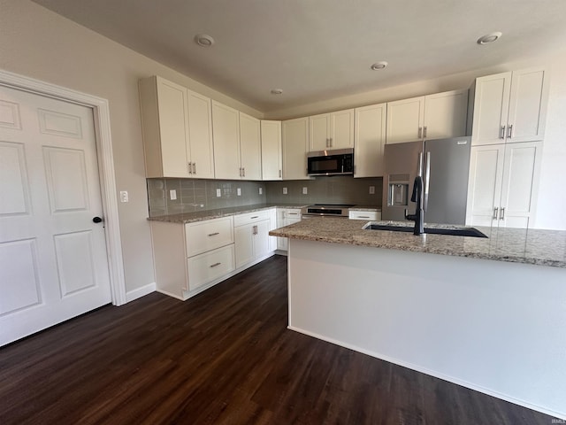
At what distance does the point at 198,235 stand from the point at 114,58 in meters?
1.98

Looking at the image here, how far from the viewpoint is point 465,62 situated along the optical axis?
2.71 metres

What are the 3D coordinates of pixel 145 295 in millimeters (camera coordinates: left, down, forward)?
(1606, 966, 2611)

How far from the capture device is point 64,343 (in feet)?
5.98

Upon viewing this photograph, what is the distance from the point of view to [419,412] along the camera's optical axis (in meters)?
1.22

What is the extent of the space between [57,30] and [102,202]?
1483 mm

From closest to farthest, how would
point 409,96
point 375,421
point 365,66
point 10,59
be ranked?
point 375,421, point 10,59, point 365,66, point 409,96

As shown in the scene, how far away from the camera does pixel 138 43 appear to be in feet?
7.45

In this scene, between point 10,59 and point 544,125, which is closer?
point 10,59

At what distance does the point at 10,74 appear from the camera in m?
1.66

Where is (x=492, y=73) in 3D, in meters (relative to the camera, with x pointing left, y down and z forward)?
(-2.65, -1.75, 2.83)

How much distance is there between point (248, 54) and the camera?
8.06 ft

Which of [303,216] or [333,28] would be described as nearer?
[333,28]

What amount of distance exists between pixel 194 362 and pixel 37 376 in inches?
39.9

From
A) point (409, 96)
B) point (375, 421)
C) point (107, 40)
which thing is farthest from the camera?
point (409, 96)

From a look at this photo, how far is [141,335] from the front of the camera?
1919 mm

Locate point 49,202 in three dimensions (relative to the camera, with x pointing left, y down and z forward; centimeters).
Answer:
(206, -9, 197)

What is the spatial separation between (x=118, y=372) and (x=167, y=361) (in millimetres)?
307

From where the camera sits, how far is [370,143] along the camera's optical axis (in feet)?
11.1

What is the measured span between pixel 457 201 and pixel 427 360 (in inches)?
75.4

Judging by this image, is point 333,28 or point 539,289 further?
point 333,28

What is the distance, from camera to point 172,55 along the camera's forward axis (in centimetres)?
247

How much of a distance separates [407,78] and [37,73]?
4.01 meters
